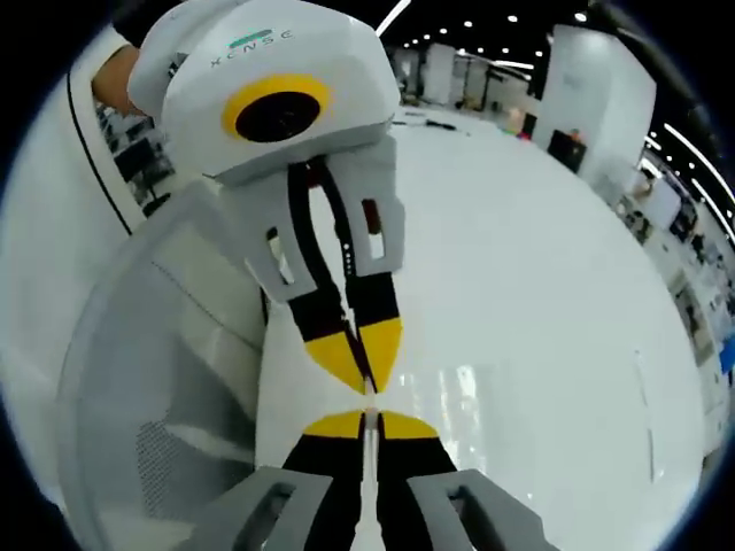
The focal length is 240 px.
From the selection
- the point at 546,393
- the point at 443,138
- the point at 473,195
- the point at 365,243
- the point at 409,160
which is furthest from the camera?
the point at 443,138

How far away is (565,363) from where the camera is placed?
0.229 meters

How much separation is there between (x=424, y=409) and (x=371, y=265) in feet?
0.547

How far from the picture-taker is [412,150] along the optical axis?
23.36 inches

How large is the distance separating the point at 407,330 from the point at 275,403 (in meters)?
0.158

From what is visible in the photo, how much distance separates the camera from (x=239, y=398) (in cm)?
21.5

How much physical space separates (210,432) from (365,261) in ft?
0.705

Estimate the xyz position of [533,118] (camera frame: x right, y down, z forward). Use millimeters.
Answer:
(1836, -1942, 1701)

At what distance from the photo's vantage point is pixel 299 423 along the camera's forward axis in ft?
0.644

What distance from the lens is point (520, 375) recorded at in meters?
0.225

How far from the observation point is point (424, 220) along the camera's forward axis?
0.382 m

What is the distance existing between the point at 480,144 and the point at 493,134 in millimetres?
318

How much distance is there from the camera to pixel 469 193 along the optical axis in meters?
0.456

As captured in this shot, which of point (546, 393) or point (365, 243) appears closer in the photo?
point (365, 243)

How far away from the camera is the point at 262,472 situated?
5.1 centimetres

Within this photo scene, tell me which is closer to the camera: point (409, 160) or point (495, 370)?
point (495, 370)

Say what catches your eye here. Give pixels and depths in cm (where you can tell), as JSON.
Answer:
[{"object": "glossy table", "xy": [540, 300], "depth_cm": 29.0}, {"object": "chair", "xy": [149, 380]}, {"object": "clear resealable bag", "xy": [366, 483]}]

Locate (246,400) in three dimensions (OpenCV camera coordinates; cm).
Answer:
(-13.3, 11.7, 22.3)
